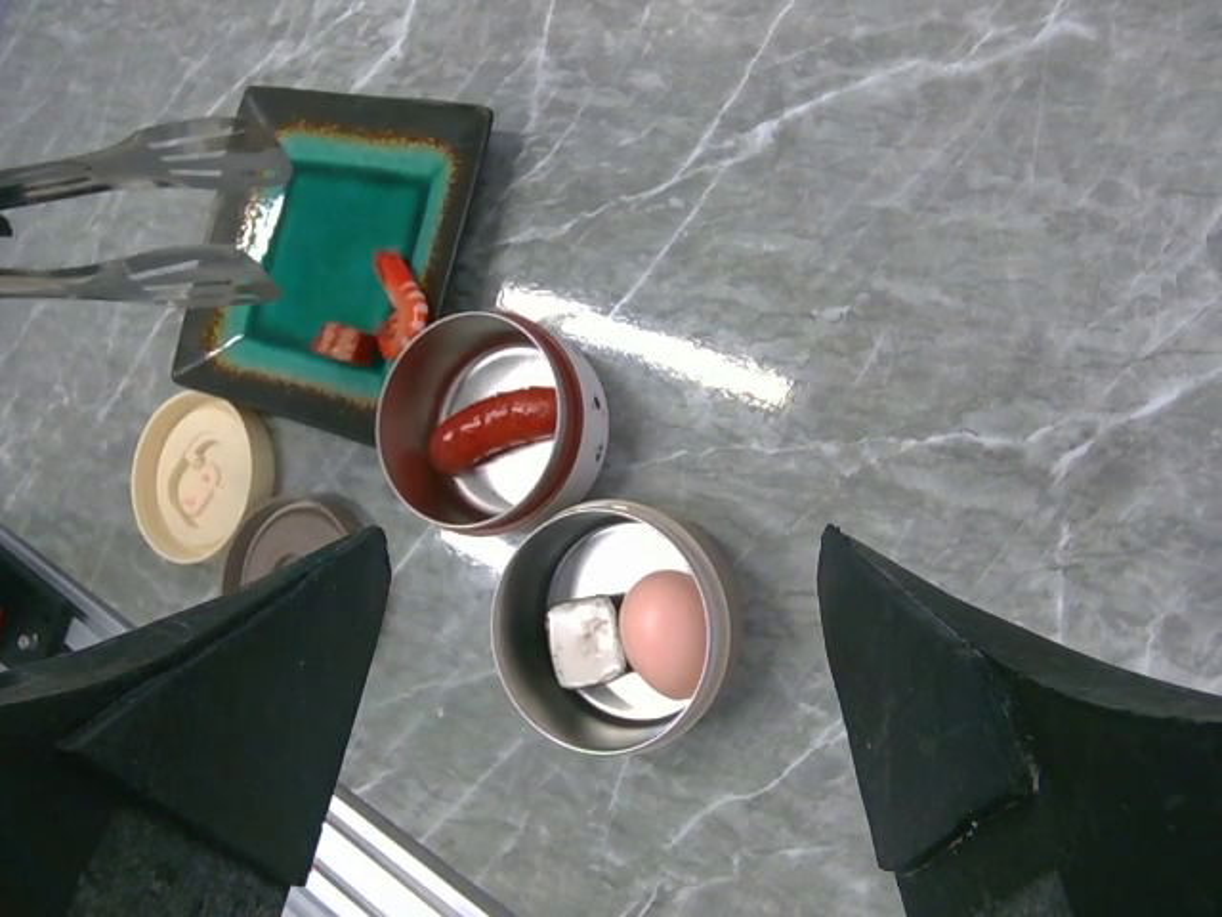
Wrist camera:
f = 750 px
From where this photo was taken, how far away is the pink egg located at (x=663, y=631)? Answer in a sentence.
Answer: I'd say 13.2 inches.
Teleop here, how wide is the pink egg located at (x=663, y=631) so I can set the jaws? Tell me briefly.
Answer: Something like 1.6 inches.
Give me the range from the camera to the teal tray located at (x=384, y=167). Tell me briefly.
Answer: Somewhere near 18.4 inches.
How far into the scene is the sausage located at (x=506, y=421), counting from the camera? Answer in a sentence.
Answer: The camera is 15.3 inches from the sausage located at (x=506, y=421).
